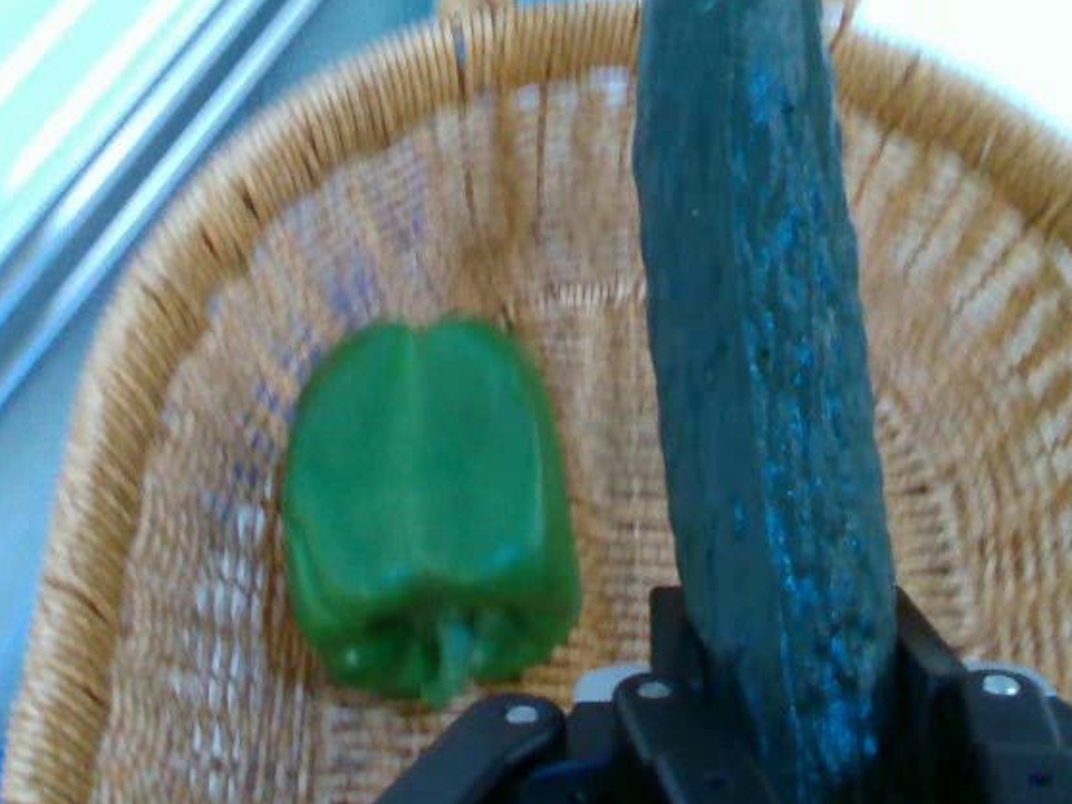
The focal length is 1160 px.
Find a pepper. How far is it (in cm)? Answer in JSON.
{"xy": [428, 507], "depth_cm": 25.4}
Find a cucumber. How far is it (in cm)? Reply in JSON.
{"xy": [769, 377], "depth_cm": 14.5}
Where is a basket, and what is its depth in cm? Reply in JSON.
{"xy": [1028, 283], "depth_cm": 30.8}
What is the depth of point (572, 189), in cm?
33.8
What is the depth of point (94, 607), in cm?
24.9
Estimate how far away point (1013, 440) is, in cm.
31.5
